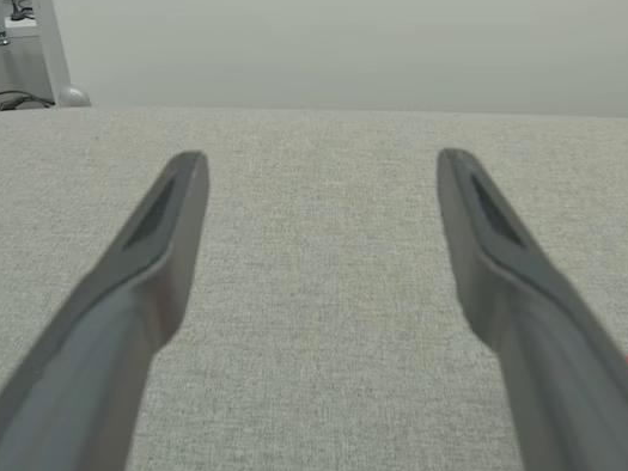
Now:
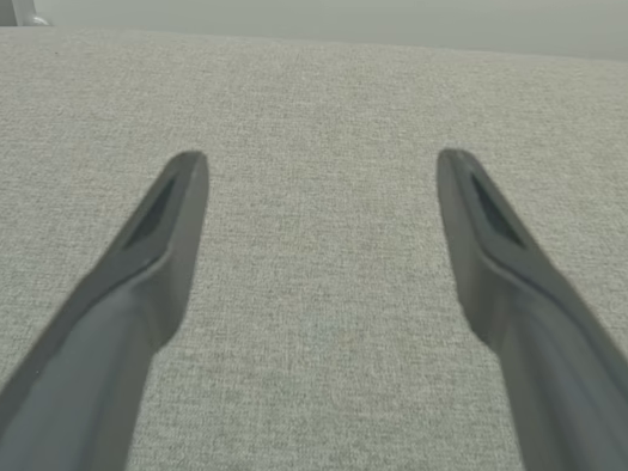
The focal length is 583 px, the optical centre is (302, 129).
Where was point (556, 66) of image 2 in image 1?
[582, 130]
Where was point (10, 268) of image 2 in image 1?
hidden
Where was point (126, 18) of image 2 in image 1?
[156, 87]
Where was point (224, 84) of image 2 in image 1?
[257, 165]
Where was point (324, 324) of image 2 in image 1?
[368, 420]
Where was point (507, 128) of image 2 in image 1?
[537, 202]
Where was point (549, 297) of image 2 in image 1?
on the gripper
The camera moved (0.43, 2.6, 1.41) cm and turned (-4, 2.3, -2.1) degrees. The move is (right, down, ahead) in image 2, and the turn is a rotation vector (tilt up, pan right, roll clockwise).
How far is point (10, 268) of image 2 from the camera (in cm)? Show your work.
Match in image 1: hidden, so can't triangulate
Estimated depth ≈ 25.3 cm
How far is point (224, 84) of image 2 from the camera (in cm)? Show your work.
Match in image 1: (257, 165)
Lens distortion: small
Corrected for the turn = (257, 165) rotated by (4, -2.3, 2.1) degrees = (233, 122)
Disparity in y = 122 - 84 = 38 px
Pixels from centre = 122 - 129 = -7 px
Depth = (focal length · move down - pixels from centre · move ahead) / disparity = (583 · 2.6 - (-7) · 1.41) / 38 = (1515.8 - (-9.87)) / 38 = 1525.67 / 38 = 40.1 cm
